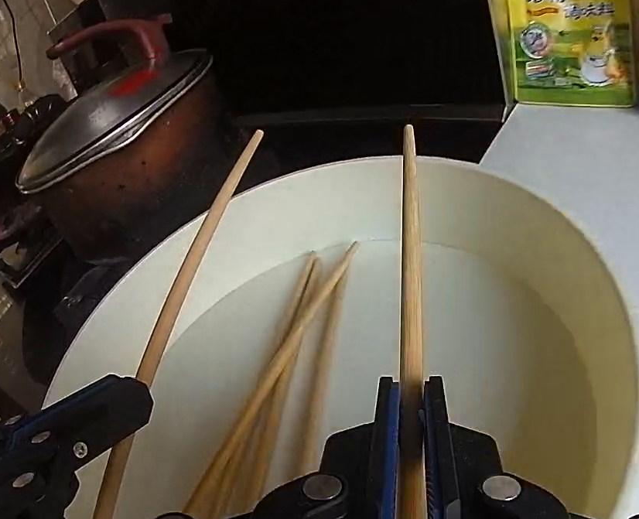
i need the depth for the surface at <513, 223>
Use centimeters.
~22.8 centimeters.
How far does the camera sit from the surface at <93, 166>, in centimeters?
~29.8 centimeters.
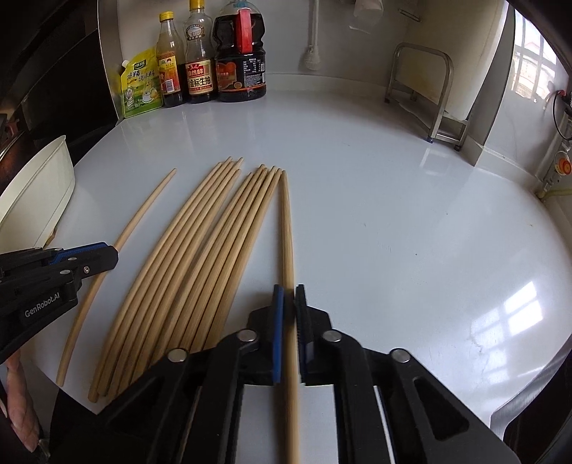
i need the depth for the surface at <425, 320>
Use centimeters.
~12.0 centimeters.
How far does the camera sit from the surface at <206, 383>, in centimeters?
~5.3 centimeters.
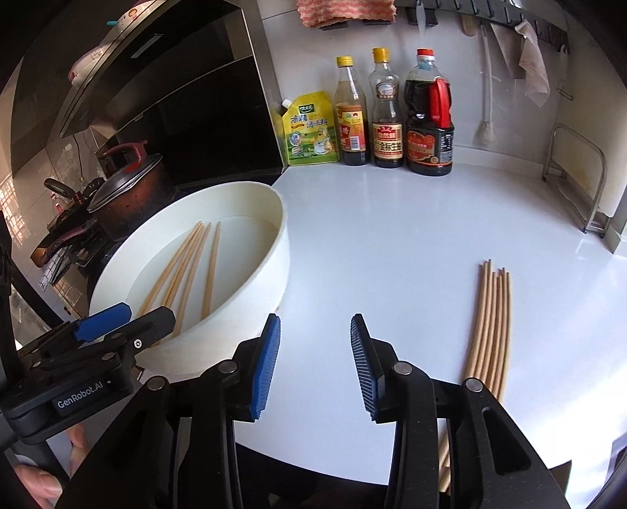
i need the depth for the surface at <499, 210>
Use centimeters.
~31.3 centimeters.
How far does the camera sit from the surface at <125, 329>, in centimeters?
~10.4 centimeters.
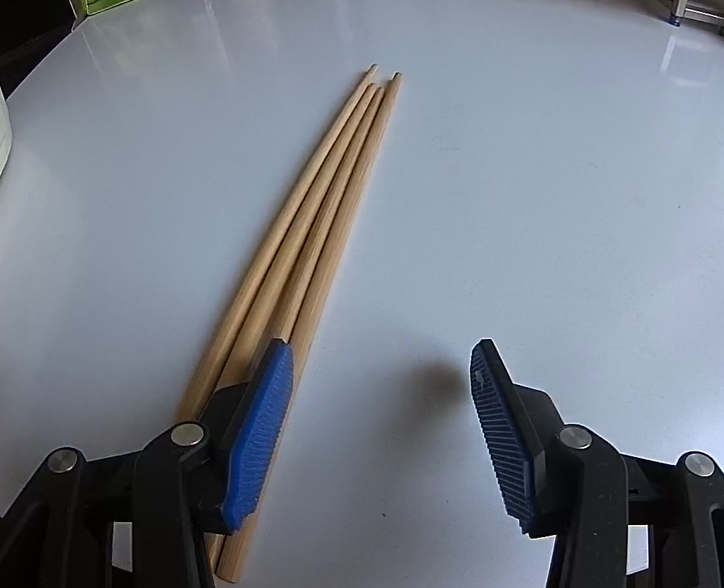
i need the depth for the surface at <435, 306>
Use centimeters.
~14.5 centimeters.
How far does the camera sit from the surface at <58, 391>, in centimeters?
~13.9 centimeters.
